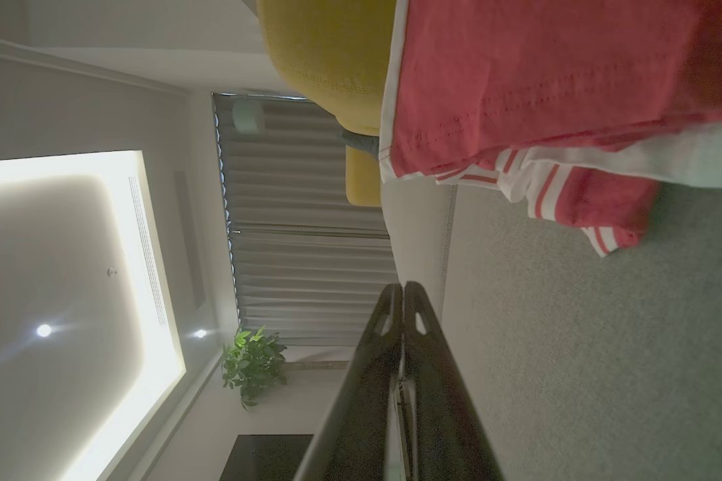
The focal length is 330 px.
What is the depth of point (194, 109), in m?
3.352
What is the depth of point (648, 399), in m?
0.133
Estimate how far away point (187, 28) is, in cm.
153.7
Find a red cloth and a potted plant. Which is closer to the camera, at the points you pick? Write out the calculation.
Red cloth: pixel (531, 72), depth ~ 11.1 cm
Potted plant: pixel (253, 359), depth ~ 348.8 cm
Depths: 11.1 < 348.8
Closer to the camera: red cloth
